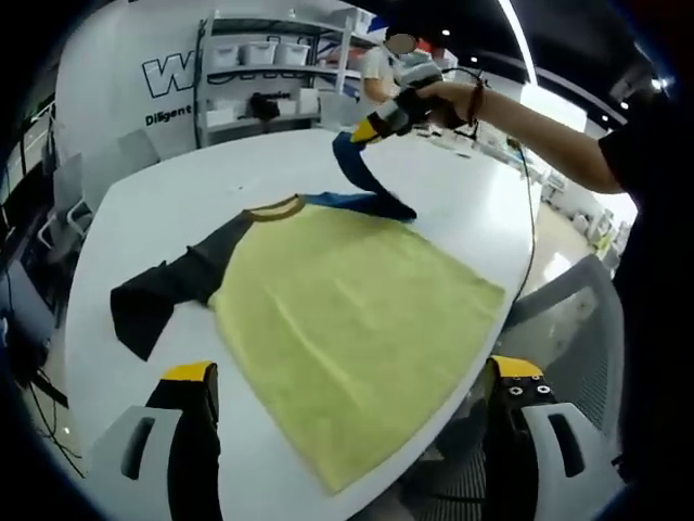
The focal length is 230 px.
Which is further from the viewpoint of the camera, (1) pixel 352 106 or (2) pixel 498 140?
(2) pixel 498 140

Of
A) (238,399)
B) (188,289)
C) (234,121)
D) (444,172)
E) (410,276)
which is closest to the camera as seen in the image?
(238,399)

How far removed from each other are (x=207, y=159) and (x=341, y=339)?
32.08 inches

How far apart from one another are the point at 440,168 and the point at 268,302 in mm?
838

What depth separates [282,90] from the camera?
86.46 inches

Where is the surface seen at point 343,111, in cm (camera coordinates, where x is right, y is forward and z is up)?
(-9.9, 214.2, 162.5)

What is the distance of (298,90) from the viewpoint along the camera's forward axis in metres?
1.94

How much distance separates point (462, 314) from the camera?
0.29 meters

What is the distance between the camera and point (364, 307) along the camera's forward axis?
0.28 meters

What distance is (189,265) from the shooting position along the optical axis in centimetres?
28.7

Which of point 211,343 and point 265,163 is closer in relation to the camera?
point 211,343

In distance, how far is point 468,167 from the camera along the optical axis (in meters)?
0.96

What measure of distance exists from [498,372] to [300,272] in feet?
0.89

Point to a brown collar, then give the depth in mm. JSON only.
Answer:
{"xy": [275, 207], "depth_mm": 431}

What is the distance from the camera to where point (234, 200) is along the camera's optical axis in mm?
449

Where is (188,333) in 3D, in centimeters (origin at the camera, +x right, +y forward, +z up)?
(-19.6, 21.4, -8.7)

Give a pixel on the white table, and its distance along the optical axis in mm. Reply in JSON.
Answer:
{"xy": [163, 205], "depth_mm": 412}

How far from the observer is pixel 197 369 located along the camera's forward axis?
0.276 ft

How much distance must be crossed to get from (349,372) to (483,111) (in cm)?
37.5
